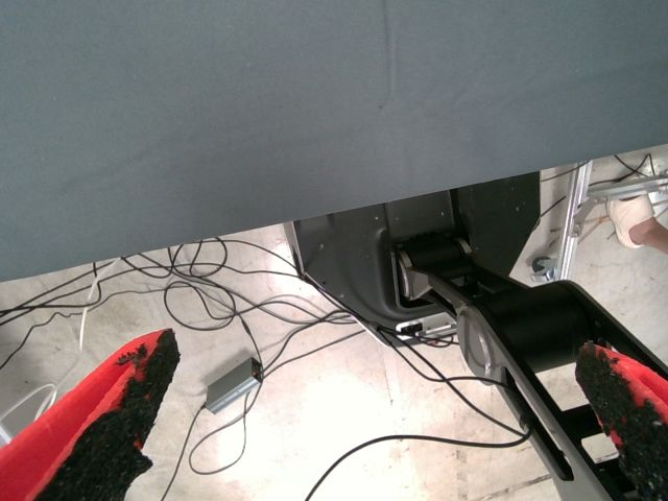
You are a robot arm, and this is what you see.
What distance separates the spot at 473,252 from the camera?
939 millimeters
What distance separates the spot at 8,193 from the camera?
247 millimeters
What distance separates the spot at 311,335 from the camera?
1283 millimeters
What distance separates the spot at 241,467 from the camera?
1451 millimeters
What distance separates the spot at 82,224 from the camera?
263 millimeters
